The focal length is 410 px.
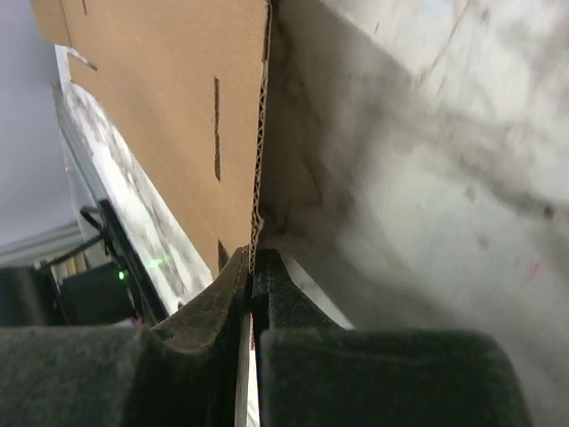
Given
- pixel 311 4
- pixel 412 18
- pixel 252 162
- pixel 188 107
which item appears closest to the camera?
pixel 412 18

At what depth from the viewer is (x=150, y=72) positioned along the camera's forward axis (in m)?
0.20

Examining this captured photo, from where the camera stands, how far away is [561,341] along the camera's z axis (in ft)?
0.27

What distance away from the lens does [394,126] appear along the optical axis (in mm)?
100

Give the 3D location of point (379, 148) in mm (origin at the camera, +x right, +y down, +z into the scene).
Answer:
(25, -17, 106)

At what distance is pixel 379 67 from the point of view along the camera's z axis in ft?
0.32

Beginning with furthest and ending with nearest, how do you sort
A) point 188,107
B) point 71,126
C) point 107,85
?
point 71,126, point 107,85, point 188,107

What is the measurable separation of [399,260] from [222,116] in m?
0.08

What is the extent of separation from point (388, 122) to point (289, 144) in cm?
4.3

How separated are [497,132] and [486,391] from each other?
0.06 metres

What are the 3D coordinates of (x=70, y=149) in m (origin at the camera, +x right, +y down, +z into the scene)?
(-0.286, -0.085, 0.530)

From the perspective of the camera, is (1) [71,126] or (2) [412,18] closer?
(2) [412,18]

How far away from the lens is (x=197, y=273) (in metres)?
0.26

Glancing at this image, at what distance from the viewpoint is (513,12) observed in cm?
7.1

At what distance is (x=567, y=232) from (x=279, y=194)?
0.308 ft

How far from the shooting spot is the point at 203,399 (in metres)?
0.05

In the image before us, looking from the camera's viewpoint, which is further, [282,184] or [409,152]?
[282,184]

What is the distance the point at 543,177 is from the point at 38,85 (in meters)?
0.58

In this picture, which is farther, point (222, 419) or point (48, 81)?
point (48, 81)

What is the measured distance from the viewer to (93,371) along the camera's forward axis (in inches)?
1.25

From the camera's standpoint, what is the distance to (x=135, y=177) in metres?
0.31

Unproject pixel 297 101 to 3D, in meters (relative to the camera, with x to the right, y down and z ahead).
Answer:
(0.004, -0.035, 0.126)

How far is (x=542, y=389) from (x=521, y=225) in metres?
0.04
